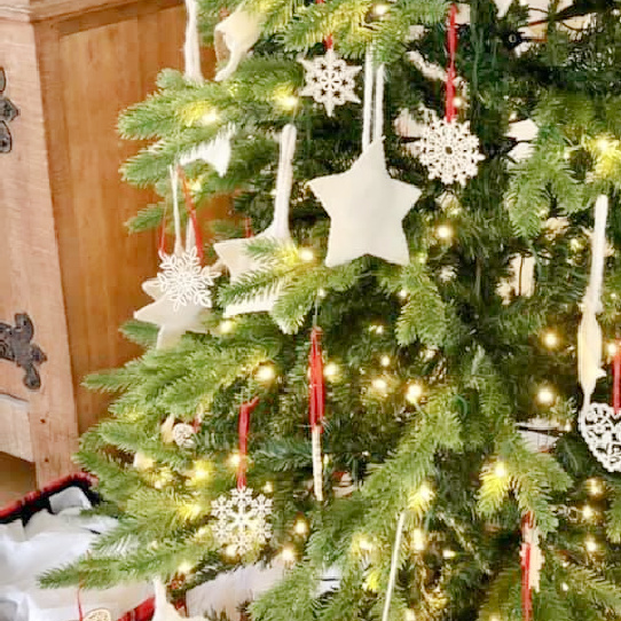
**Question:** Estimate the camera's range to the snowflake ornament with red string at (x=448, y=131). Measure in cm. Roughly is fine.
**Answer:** Roughly 110 cm.

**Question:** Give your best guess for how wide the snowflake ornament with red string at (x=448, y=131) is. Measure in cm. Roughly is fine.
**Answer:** I'd estimate 4 cm.

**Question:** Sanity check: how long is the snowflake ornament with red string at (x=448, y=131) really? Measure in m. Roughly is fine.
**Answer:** Maybe 0.13 m.

